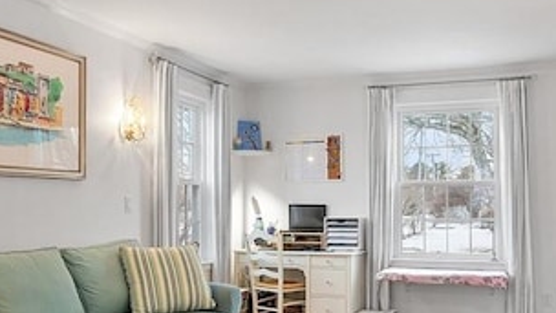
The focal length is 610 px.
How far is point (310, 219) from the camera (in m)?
5.57
